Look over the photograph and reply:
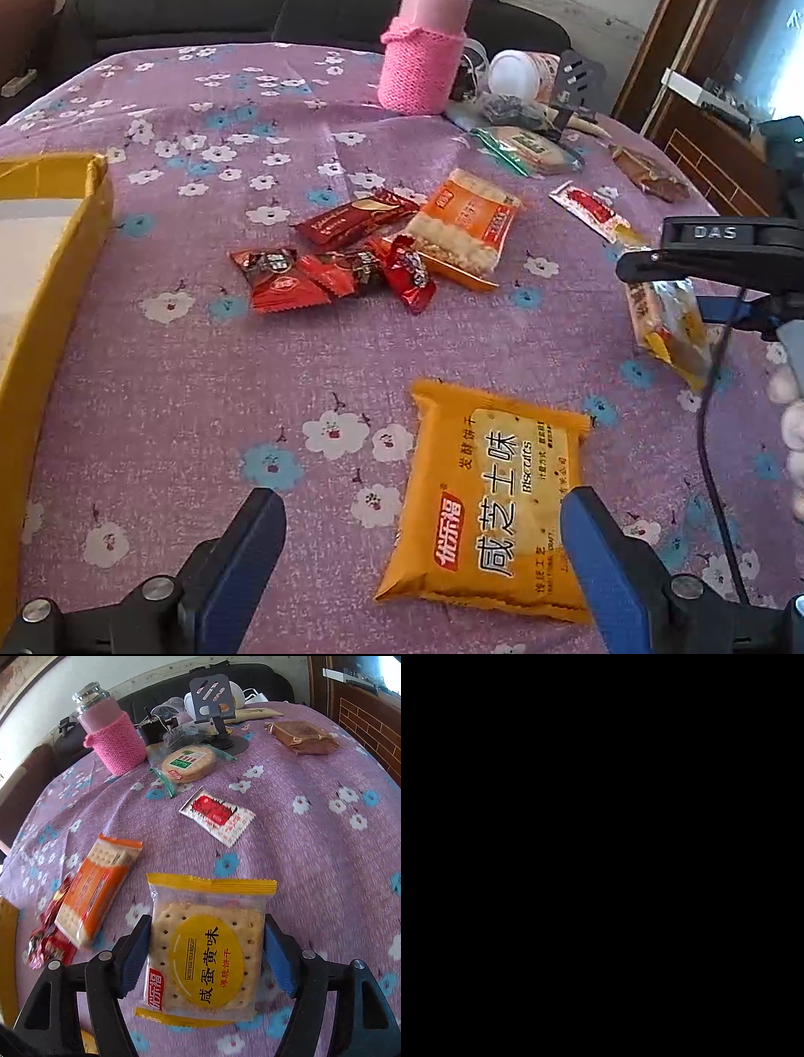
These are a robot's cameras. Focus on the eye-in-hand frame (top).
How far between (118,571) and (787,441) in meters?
0.283

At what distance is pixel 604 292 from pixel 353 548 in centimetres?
24.4

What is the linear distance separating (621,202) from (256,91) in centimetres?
40.8

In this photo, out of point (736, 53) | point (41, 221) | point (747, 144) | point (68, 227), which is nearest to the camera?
point (68, 227)

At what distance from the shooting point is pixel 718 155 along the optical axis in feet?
3.191

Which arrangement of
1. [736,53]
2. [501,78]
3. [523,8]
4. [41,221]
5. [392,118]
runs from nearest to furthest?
1. [41,221]
2. [392,118]
3. [501,78]
4. [736,53]
5. [523,8]

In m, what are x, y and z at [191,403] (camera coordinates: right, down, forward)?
(-0.089, 0.030, 0.178)

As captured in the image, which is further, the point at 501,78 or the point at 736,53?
the point at 736,53

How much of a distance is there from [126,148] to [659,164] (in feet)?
1.912

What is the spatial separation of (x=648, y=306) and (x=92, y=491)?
287mm

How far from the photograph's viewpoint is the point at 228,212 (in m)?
0.275

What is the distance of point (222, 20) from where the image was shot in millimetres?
1128

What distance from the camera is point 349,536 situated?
15.3 centimetres

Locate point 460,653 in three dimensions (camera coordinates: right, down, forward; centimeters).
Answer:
(1.9, 10.9, 12.6)

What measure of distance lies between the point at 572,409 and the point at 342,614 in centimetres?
14.9

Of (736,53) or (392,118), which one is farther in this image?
(736,53)

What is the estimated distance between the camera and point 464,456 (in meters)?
0.168

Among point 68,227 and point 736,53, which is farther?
point 736,53

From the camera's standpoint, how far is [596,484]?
19.0 centimetres

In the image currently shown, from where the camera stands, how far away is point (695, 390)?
9.97 inches

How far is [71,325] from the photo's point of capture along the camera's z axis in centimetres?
18.6

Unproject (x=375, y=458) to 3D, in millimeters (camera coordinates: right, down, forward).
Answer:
(-11, 52, 179)

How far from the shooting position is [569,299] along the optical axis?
0.941 feet
